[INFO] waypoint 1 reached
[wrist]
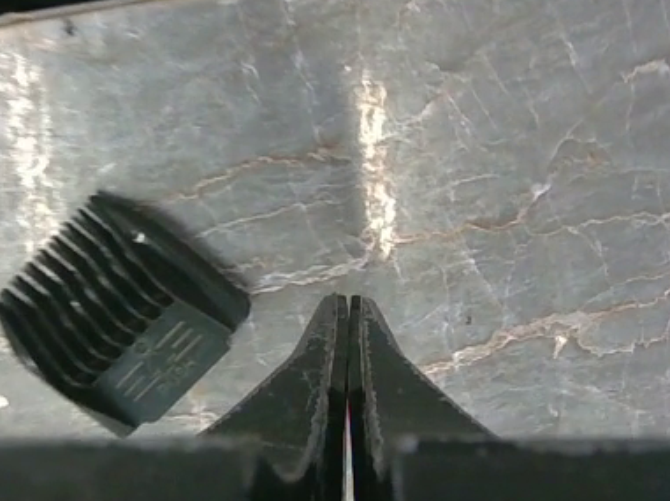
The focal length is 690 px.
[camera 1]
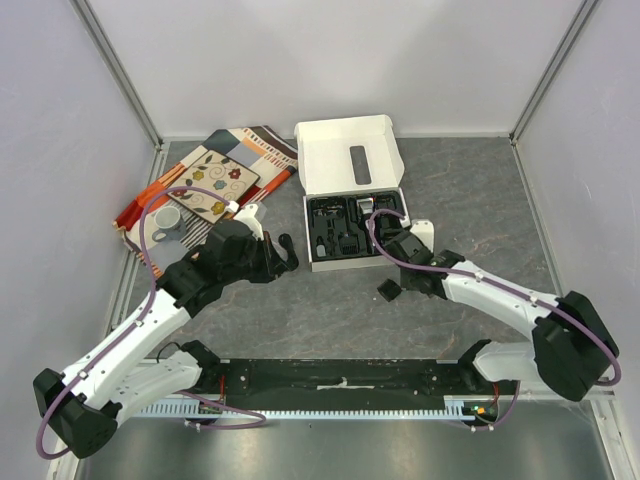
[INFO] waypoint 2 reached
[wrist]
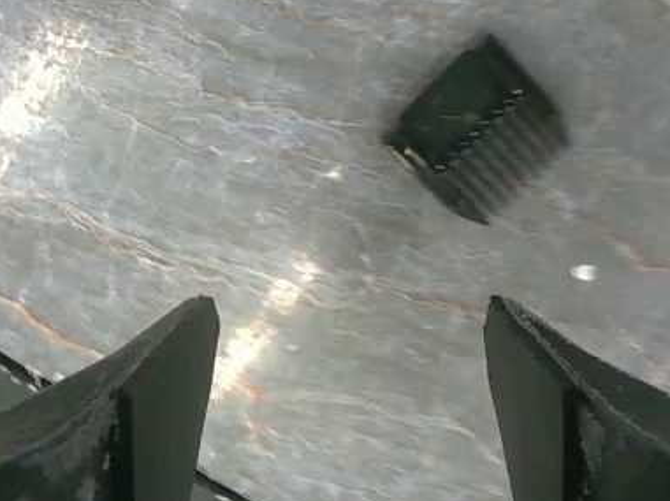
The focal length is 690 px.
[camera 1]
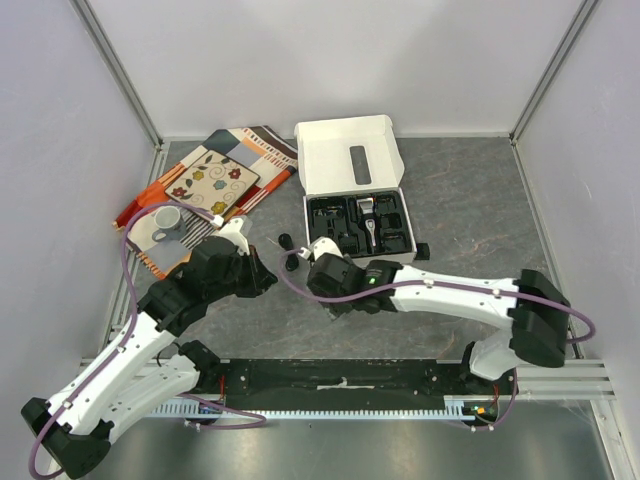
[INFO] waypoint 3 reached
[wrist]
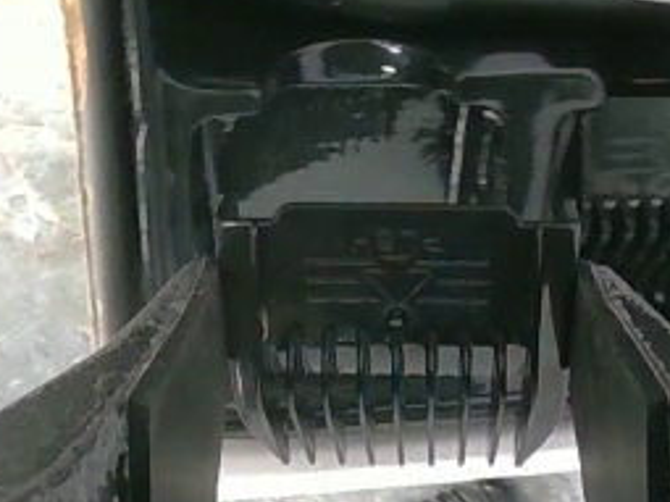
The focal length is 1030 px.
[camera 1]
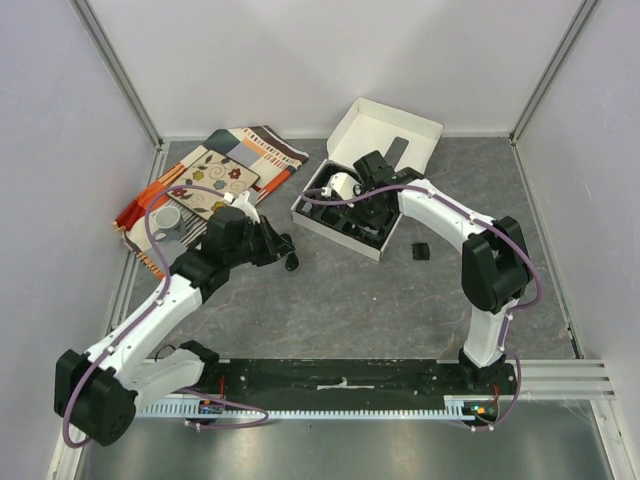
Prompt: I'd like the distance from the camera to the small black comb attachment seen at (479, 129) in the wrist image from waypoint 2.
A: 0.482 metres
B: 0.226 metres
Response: B

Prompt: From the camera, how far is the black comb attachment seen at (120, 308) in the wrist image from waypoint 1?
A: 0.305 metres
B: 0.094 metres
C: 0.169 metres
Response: C

